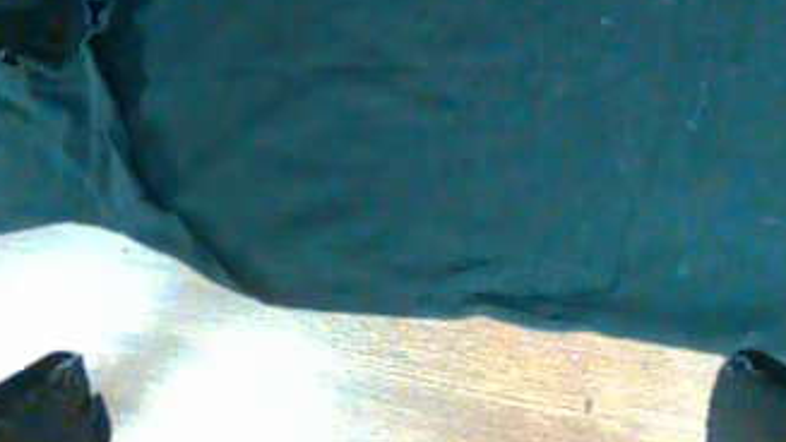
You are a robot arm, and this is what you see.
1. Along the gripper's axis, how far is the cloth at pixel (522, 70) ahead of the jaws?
234 mm
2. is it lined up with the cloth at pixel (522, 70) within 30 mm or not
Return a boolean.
False
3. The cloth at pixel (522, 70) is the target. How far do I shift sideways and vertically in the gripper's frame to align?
Right 49 mm, down 51 mm
